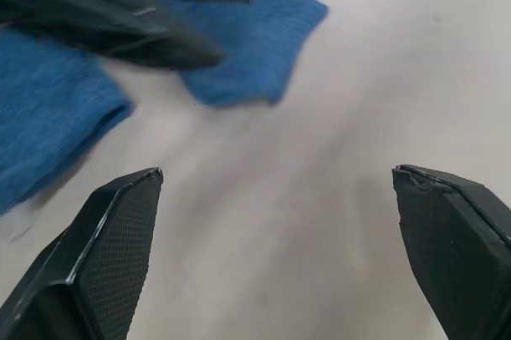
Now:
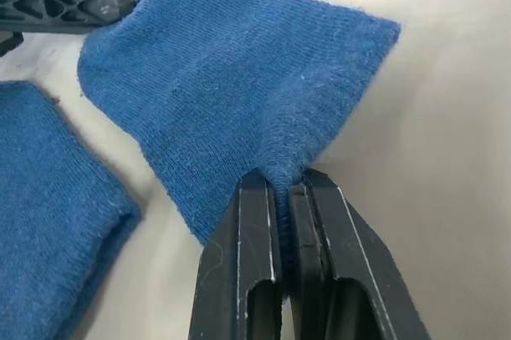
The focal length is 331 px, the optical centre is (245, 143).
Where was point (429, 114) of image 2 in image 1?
[324, 94]
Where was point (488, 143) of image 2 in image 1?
[351, 116]
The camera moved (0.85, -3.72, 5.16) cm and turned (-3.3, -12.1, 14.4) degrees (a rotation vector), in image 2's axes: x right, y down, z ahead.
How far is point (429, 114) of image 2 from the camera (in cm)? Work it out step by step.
Match in image 1: (324, 94)
Lens distortion: small
Without the rotation = (324, 94) rotated by (3.3, 12.1, -14.4) degrees = (385, 41)
Disparity in y = 41 - 114 = -73 px
Pixels from centre = 41 - 143 = -102 px
Depth = (focal length * move down - pixels from centre * move ahead) / disparity = (331 * (-3.72) - (-102) * 5.16) / (-73) = (-1231.32 - (-526.32)) / (-73) = -705 / (-73) = 9.7 cm
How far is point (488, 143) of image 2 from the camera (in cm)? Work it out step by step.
Match in image 1: (351, 116)
Lens distortion: small
Without the rotation = (351, 116) rotated by (3.3, 12.1, -14.4) degrees = (422, 56)
Disparity in y = 56 - 143 = -87 px
Pixels from centre = 56 - 143 = -87 px
Depth = (focal length * move down - pixels from centre * move ahead) / disparity = (331 * (-3.72) - (-87) * 5.16) / (-87) = (-1231.32 - (-448.92)) / (-87) = -782.4 / (-87) = 9.0 cm
